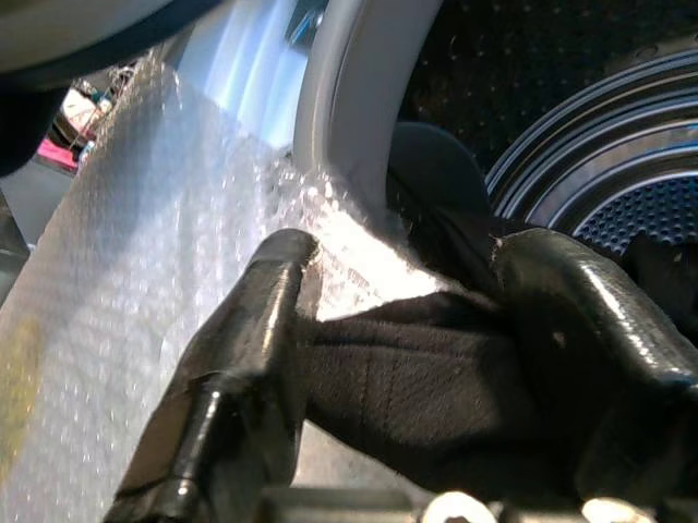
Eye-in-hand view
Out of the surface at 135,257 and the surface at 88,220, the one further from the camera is the surface at 88,220.
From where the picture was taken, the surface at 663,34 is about 49.6 centimetres away.
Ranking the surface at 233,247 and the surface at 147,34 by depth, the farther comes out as the surface at 147,34.
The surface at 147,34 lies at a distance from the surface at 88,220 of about 9.9 centimetres.
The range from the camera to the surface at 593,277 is 6.7 centimetres.
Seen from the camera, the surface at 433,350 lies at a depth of 9.1 centimetres.
